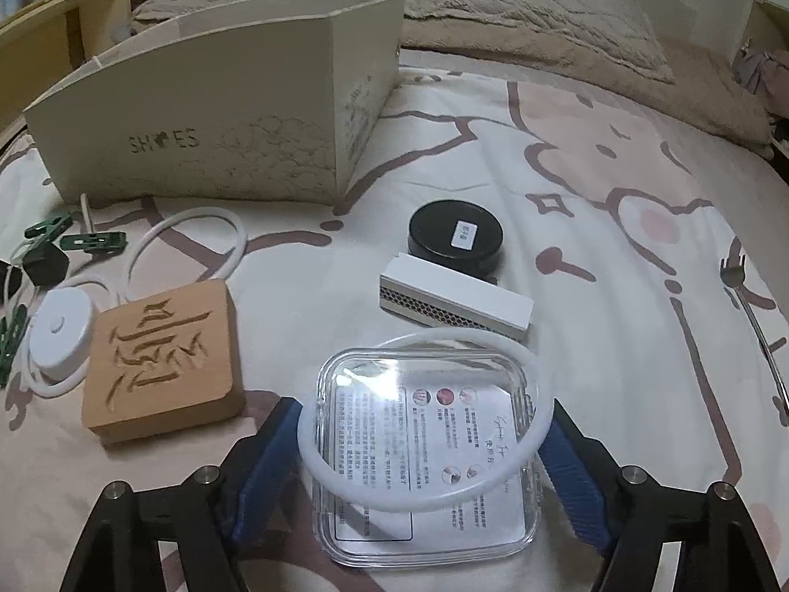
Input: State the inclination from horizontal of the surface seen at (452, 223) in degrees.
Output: 3
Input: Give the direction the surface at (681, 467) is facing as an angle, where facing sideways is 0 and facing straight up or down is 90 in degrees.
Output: 90
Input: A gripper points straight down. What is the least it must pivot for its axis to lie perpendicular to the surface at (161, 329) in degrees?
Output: 6
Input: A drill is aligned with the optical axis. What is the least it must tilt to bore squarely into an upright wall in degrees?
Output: 50
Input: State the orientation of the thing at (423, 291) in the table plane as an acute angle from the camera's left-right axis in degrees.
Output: 25
